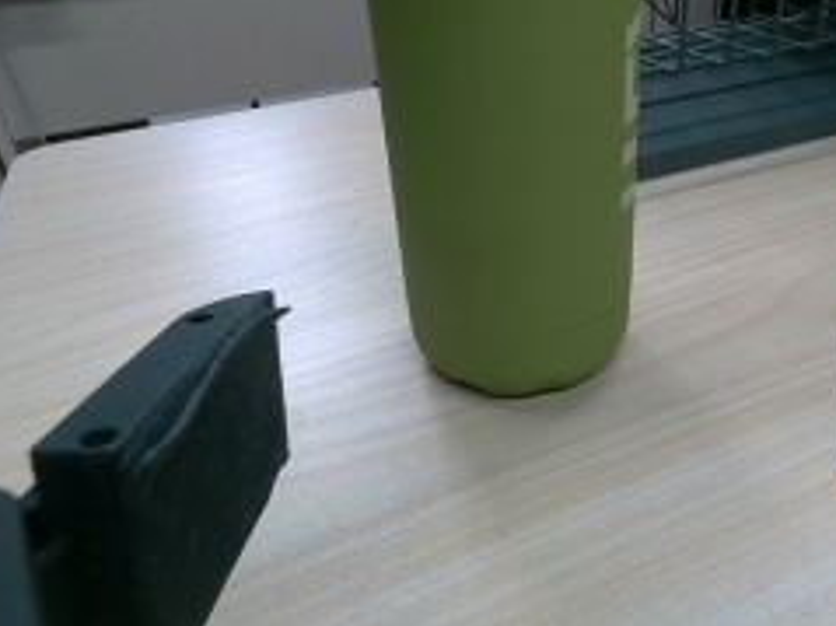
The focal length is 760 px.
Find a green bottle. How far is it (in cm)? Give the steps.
Pixel: (508, 120)
Edge pixels: (386, 127), (634, 127)
Size in the image = 634 − 386 = 248 px
Real size ≈ 6.6 cm
Depth = focal length × real size / size in the image = 760 × 6.6 / 248 = 20.2 cm
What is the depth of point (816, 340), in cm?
24.9
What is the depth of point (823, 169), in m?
0.37
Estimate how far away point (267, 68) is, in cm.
158.1
